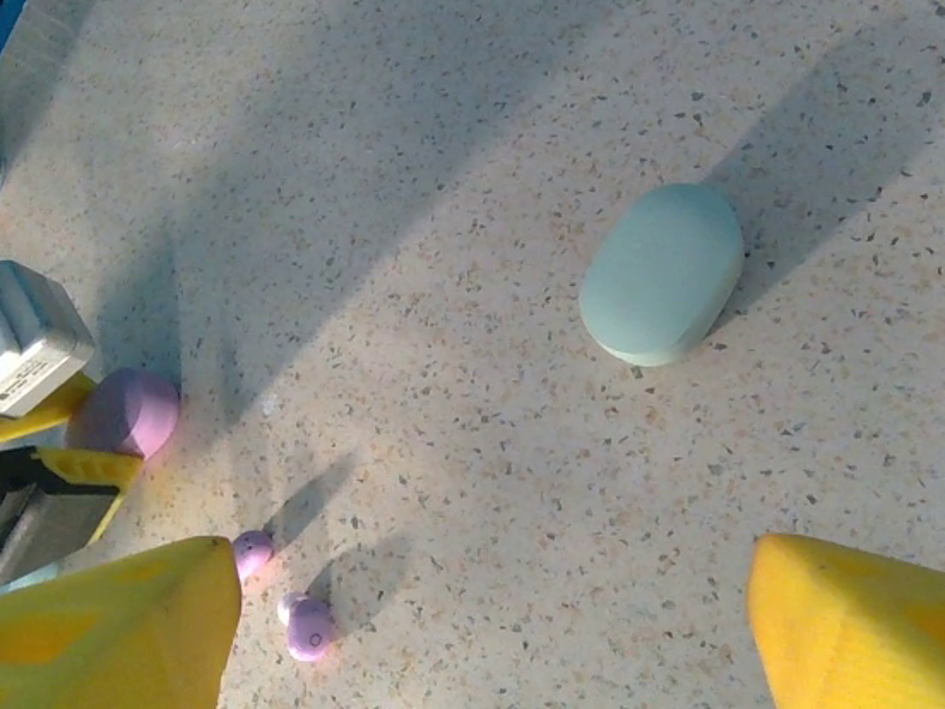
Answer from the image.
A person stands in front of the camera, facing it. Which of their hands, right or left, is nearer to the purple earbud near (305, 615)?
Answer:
Right
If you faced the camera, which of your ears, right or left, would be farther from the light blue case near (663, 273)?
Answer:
Right
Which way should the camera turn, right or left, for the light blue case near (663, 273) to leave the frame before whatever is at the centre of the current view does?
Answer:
Left
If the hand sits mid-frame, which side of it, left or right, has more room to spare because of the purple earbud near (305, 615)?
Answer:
Right
